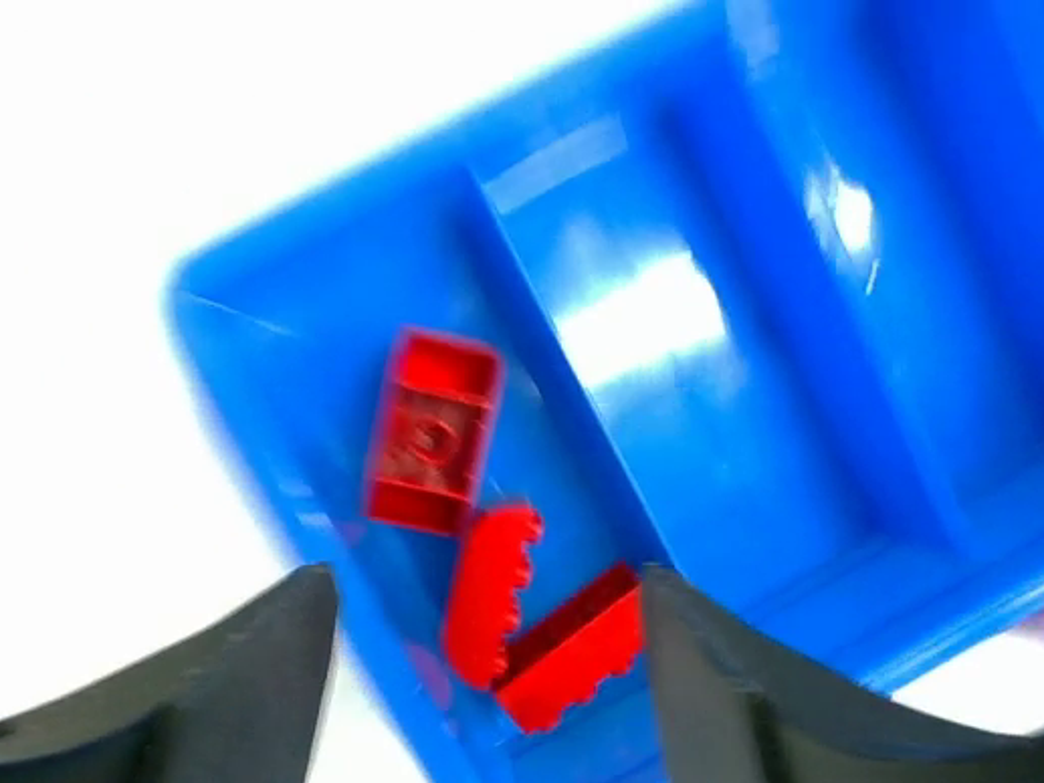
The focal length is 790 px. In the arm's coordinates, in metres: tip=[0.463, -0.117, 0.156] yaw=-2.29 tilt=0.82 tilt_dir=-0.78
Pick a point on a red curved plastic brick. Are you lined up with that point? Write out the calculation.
Red curved plastic brick: pixel (493, 570)
Where the gripper would land if lowered vertically: (474, 523)
Gap right in the image: about 0.005 m
Gap up in the image: about -0.015 m
Image right, in the arm's axes = (cos(yaw), sin(yaw)) = (cos(-2.29), sin(-2.29)) = (-0.659, -0.752)
Image up, in the arm's axes = (-sin(yaw), cos(yaw)) = (0.752, -0.659)
Move = gap right * image right + gap up * image up = 0.005 * (-0.659, -0.752) + (-0.015) * (0.752, -0.659) = (-0.015, 0.006) m
Goal = tip + move = (0.463, -0.117) + (-0.015, 0.006) = (0.448, -0.111) m
Distance to move = sqrt((-0.015)^2 + 0.006^2) = 0.016 m
Lined up (within 0.02 m)? 0.016 < 0.02, so yes
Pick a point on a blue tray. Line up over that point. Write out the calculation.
Blue tray: pixel (806, 267)
Where the gripper would land if lowered vertically: (474, 523)
Gap right in the image: about 0.108 m
Gap up in the image: about 0.083 m
Image right, in the arm's axes = (cos(yaw), sin(yaw)) = (cos(-2.29), sin(-2.29)) = (-0.659, -0.752)
Image up, in the arm's axes = (-sin(yaw), cos(yaw)) = (0.752, -0.659)
Move = gap right * image right + gap up * image up = 0.108 * (-0.659, -0.752) + 0.083 * (0.752, -0.659) = (-0.009, -0.136) m
Goal = tip + move = (0.463, -0.117) + (-0.009, -0.136) = (0.454, -0.253) m
Distance to move = sqrt((-0.009)^2 + (-0.136)^2) = 0.136 m
Lined up before the move (within 0.02 m)? 0.136 >= 0.02, so no
